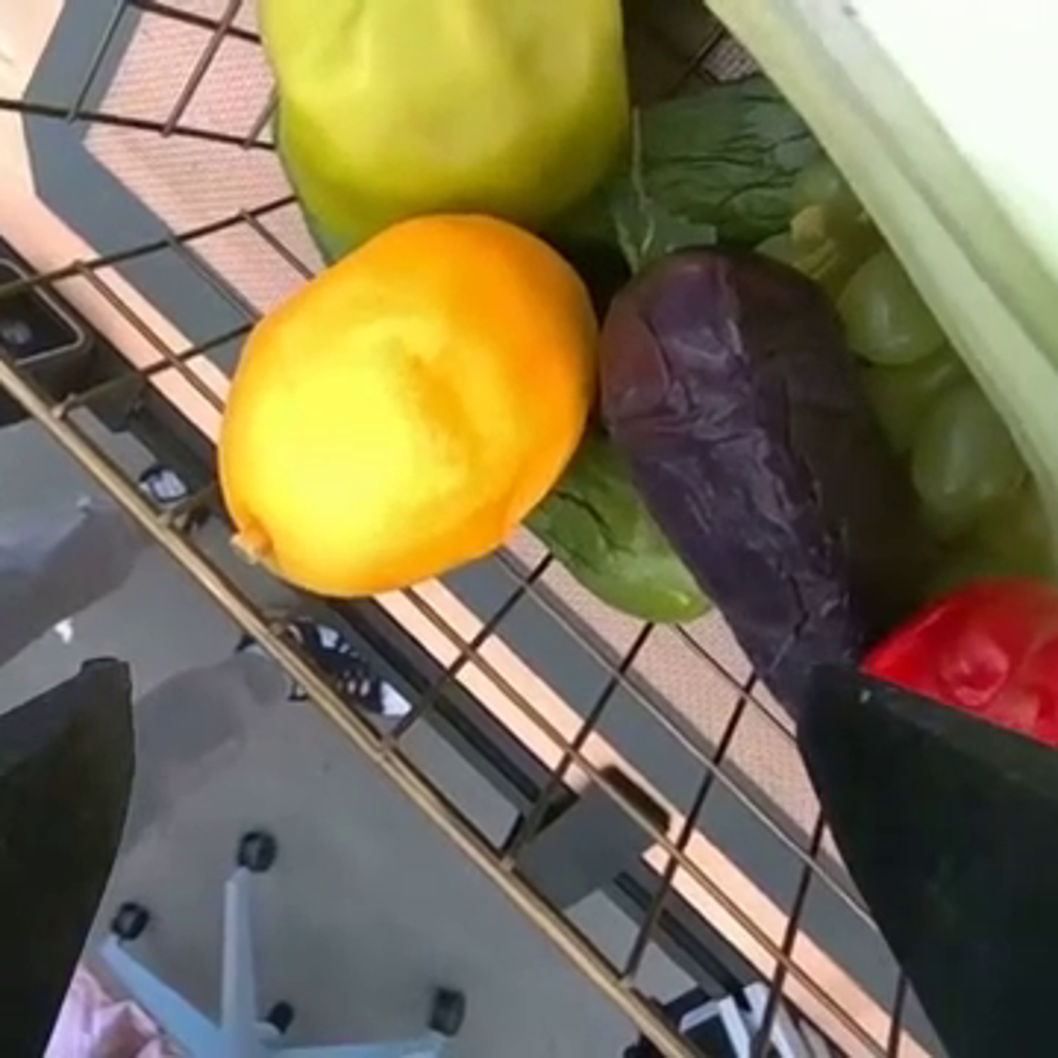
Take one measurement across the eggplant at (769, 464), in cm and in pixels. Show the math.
Real span ≈ 3.8 cm
Edges: (659, 523), (872, 411)
Span in pixels = √((872 - 659)² + (523 - 411)²) = 241 px
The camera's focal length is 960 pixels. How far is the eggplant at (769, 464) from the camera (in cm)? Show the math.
Depth = focal length · real span / span in pixels = 960 · 3.8 / 241 = 15.1 cm
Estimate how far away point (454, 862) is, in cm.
137.3
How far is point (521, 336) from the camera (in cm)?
15.1
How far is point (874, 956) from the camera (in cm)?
27.1
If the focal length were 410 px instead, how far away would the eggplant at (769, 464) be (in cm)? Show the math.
Depth = focal length · real span / span in pixels = 410 · 3.8 / 241 = 6.5 cm
